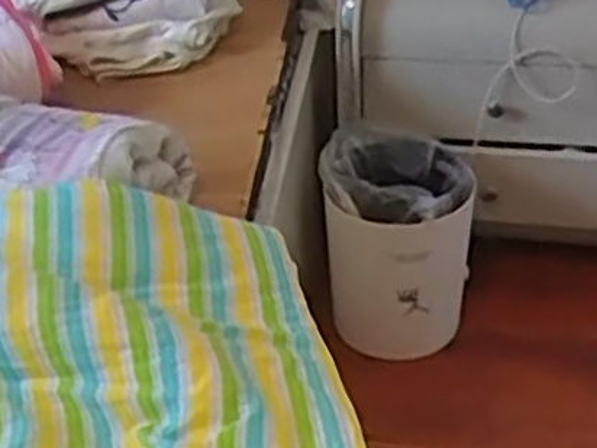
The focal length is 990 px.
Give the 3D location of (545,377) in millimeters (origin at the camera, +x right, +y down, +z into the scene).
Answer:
(360, 225, 1448)

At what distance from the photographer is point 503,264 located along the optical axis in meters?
1.607

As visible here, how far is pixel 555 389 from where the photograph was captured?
1426mm

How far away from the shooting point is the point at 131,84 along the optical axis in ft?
4.659

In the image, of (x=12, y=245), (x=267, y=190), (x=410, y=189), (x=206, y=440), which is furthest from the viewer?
(x=410, y=189)

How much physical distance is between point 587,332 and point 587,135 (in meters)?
0.299

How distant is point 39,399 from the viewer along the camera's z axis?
81.1 cm

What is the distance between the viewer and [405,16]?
1.508m

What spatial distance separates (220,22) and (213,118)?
24.3 centimetres

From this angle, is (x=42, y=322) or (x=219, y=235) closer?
(x=42, y=322)

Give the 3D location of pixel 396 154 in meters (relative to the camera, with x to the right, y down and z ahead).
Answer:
(0.144, -0.102, 1.480)

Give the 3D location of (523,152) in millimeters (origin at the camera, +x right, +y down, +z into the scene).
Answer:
(339, -106, 1514)

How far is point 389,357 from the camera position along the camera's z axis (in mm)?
1509

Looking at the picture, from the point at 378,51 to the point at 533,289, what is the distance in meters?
0.449

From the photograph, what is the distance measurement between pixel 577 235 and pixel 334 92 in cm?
45.7

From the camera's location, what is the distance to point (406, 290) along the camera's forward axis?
1.397 m

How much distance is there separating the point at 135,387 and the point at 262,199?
0.425 m

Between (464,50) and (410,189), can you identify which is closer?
(410,189)

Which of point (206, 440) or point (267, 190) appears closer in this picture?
point (206, 440)

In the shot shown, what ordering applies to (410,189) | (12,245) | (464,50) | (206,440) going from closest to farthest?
(206,440) < (12,245) < (410,189) < (464,50)

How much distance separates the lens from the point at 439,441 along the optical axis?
1334 mm

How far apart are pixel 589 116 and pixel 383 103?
30.5 centimetres

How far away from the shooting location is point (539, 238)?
1634mm
